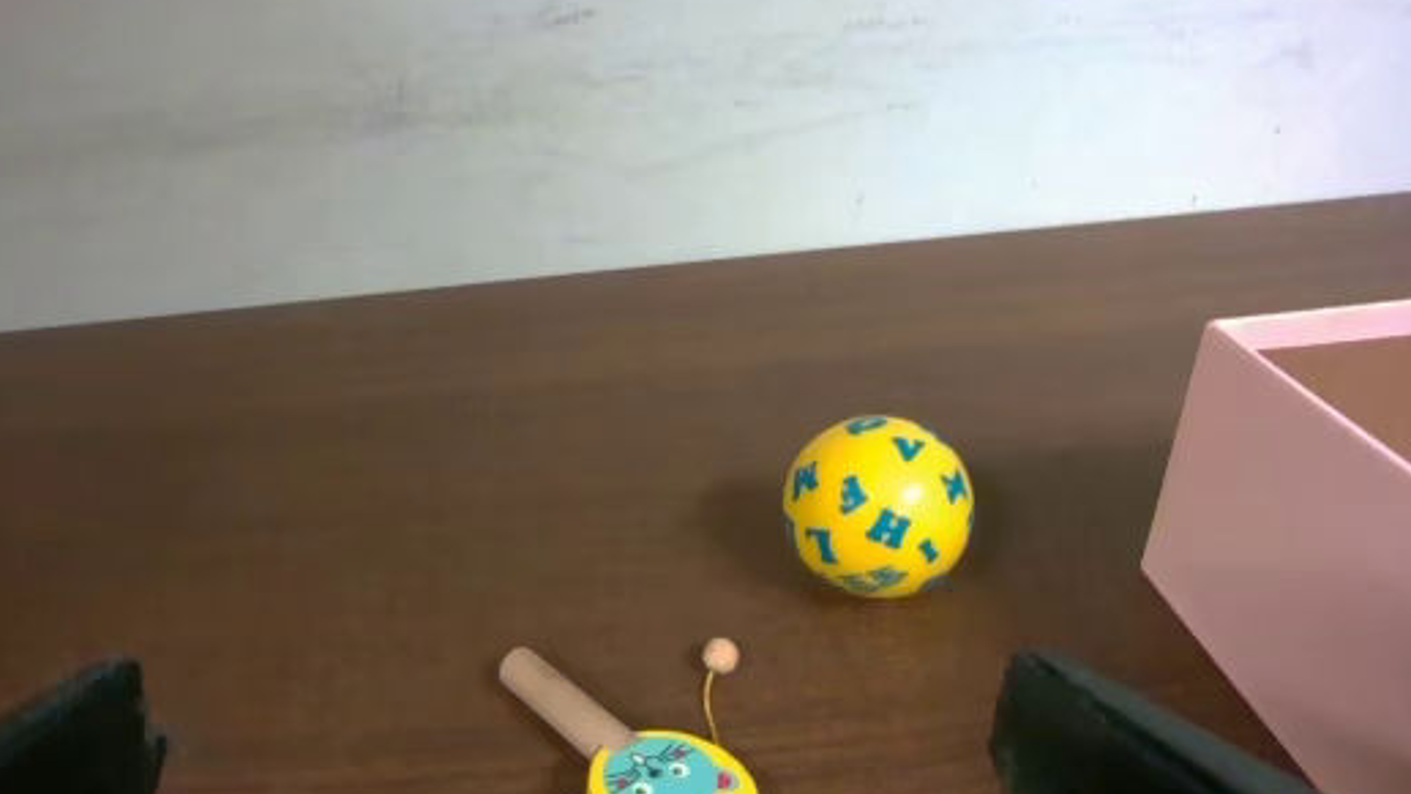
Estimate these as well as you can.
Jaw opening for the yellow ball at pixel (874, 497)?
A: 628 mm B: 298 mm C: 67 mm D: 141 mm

C: 67 mm

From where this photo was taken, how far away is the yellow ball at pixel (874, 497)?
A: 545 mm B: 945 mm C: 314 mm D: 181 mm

C: 314 mm

